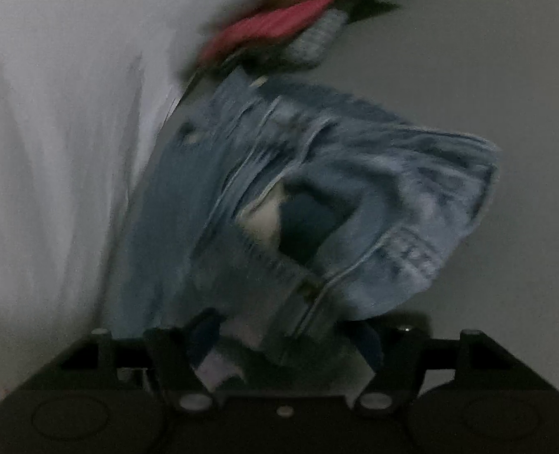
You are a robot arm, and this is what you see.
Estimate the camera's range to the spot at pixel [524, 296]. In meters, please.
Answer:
0.102 m
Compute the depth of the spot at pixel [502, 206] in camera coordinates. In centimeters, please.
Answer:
12.2 cm
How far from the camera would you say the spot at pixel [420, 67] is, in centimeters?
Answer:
18.1 cm
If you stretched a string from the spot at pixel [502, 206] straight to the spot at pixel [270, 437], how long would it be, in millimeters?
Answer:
144 mm
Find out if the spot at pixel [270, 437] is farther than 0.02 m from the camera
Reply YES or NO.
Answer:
YES
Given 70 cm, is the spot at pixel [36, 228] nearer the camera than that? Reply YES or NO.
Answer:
YES
